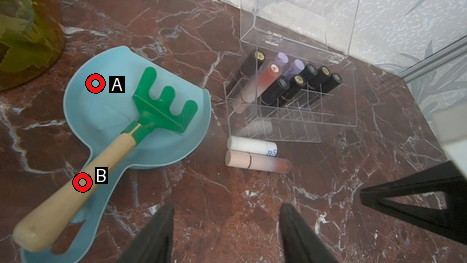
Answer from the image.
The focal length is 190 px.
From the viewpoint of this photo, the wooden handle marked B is 138 millimetres away.
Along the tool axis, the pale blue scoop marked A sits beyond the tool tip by 141 millimetres.
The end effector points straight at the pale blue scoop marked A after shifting 148 millimetres left and 11 millimetres up.
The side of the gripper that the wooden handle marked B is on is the left.
